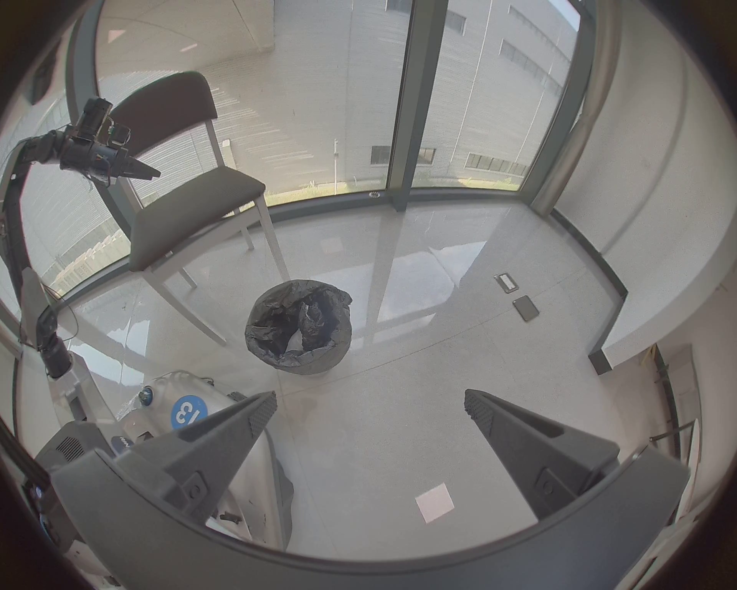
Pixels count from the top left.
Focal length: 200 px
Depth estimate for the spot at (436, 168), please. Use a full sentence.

As far as I can tell, the spot at (436, 168) is 115.7 cm from the camera.

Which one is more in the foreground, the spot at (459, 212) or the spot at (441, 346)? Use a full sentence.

Measured from the camera, the closer of the spot at (459, 212) and the spot at (441, 346) is the spot at (441, 346).

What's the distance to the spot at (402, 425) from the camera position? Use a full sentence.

Relative to the camera, the spot at (402, 425) sits at a depth of 53.9 cm.

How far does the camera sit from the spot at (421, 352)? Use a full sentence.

From the lens, the spot at (421, 352) is about 67.9 cm away.

